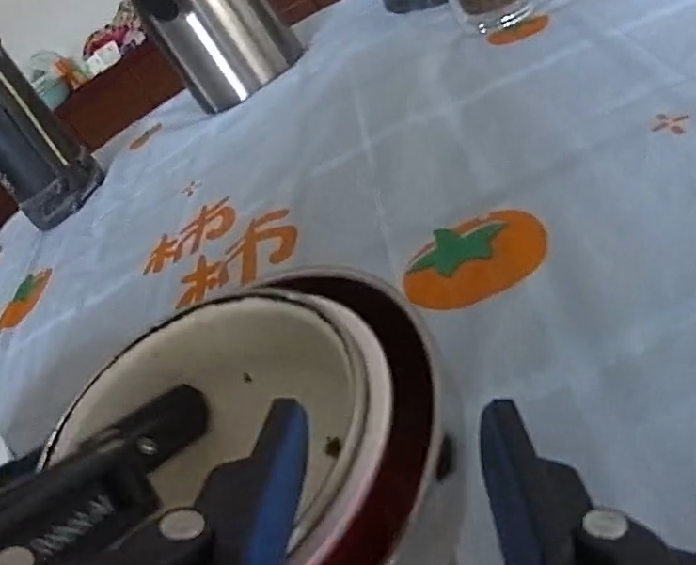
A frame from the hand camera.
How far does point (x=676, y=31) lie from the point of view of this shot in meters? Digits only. 0.278
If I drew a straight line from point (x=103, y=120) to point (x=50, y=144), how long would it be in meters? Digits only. 1.956
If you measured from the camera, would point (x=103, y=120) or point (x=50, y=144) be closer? point (x=50, y=144)
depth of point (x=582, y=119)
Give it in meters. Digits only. 0.265
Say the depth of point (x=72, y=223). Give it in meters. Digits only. 0.607
